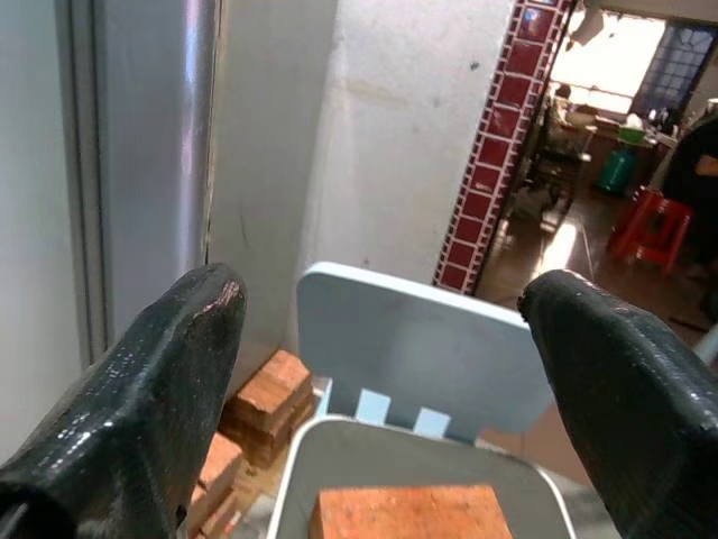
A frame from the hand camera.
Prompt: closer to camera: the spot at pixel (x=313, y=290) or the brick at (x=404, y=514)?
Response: the brick at (x=404, y=514)

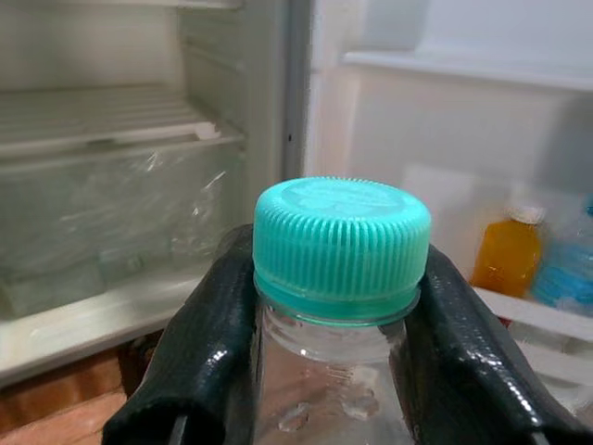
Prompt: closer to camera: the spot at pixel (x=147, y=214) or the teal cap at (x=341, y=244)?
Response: the teal cap at (x=341, y=244)

